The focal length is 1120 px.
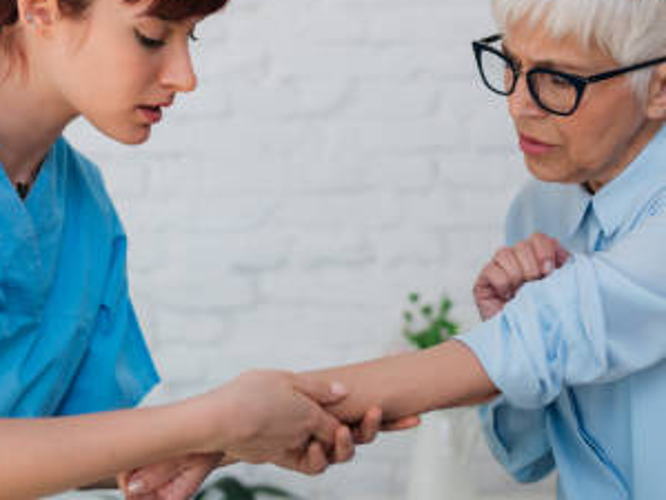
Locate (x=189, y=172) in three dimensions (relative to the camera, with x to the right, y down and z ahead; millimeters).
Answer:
(-330, -179, 2564)

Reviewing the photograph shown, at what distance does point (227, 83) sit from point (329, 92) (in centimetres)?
24

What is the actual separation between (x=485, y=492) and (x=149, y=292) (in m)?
0.90

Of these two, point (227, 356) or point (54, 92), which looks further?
point (227, 356)

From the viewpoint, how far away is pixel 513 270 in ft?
4.87

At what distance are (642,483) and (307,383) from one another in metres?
0.41

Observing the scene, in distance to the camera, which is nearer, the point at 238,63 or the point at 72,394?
the point at 72,394

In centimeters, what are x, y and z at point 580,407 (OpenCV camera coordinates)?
(31, 19, 144)

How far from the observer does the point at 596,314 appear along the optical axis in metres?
1.28

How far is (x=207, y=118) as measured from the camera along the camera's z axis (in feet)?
8.38

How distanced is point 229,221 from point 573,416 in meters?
1.30

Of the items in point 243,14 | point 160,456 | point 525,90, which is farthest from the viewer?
point 243,14

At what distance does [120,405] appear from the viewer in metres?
1.57

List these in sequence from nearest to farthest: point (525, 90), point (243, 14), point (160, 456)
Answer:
point (160, 456)
point (525, 90)
point (243, 14)

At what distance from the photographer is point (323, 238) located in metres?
2.59

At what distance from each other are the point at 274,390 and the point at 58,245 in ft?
1.27

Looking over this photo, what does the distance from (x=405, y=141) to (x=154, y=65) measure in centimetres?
129

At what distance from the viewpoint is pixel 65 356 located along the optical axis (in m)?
1.46

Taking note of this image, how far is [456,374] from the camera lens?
1.37 m

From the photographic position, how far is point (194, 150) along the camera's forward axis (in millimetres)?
2559

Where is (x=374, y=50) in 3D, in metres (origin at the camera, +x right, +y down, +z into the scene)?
(0.09, -0.46, 2.57)

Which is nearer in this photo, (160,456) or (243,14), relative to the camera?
(160,456)

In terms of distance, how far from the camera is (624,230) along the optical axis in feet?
4.65
